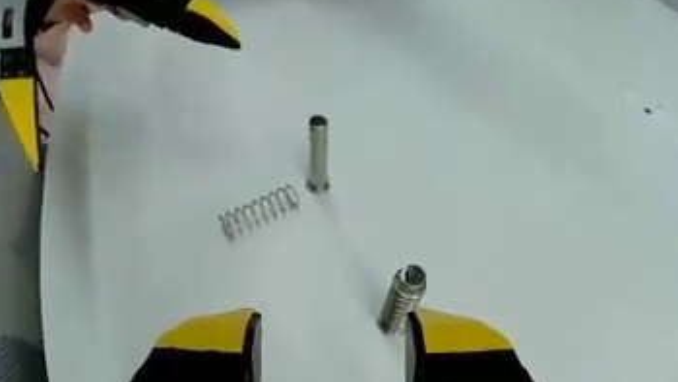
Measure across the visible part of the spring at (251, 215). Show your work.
True size ≈ 5.4 cm
Opposite edges: (224, 228), (298, 194)
Size in pixels = √((298 − 224)² + (228 − 194)²) = 81 px
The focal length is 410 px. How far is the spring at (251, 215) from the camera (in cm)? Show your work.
Depth = focal length × true size ÷ size in pixels = 410 × 5.4 ÷ 81 = 27.3 cm
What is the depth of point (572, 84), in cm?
39.3
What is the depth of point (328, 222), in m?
0.259
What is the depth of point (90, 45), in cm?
44.6
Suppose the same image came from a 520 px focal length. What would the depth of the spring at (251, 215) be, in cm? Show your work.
Depth = focal length × true size ÷ size in pixels = 520 × 5.4 ÷ 81 = 34.7 cm
